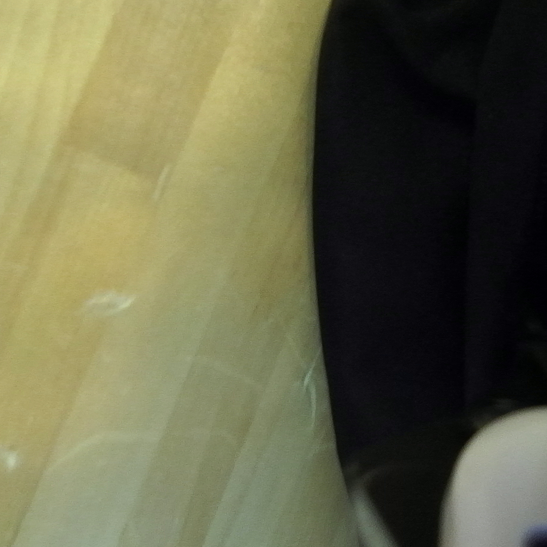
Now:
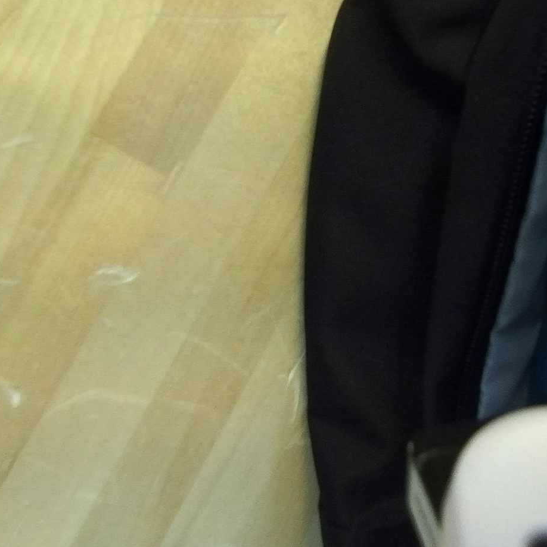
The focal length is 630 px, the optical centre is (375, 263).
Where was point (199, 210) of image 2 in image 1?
[194, 217]
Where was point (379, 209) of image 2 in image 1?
[395, 197]
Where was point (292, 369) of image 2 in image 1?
[307, 373]
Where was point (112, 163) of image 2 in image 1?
[92, 175]
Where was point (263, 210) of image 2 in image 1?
[263, 208]
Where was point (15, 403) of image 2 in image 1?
[11, 465]
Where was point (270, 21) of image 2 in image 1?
out of view
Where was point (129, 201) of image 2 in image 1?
[115, 216]
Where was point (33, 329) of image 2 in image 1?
[22, 378]
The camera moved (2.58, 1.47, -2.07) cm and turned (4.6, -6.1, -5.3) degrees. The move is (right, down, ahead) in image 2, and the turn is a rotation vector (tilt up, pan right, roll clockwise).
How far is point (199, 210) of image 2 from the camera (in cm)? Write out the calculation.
Same point in image 1: (194, 217)
Lens distortion: small
Corrected for the turn = (194, 217) rotated by (-4.6, 6.1, 5.3) degrees = (268, 255)
Shift in x = 268 - 199 = 69 px
Pixels from centre = 268 - 375 = -107 px
Depth = (focal length * move right - pixels from centre * move ahead) / shift = (630 * 2.58 - (-107) * (-2.07)) / 69 = (1625.4 - 221.49) / 69 = 1403.91 / 69 = 20.3 cm
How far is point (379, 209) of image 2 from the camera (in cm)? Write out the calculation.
Same point in image 1: (395, 197)
Lens distortion: small
Corrected for the turn = (395, 197) rotated by (-4.6, 6.1, 5.3) degrees = (466, 253)
Shift in x = 466 - 379 = 87 px
Pixels from centre = 466 - 375 = 91 px
Depth = (focal length * move right - pixels from centre * move ahead) / shift = (630 * 2.58 - 91 * (-2.07)) / 87 = (1625.4 - (-188.37)) / 87 = 1813.77 / 87 = 20.8 cm
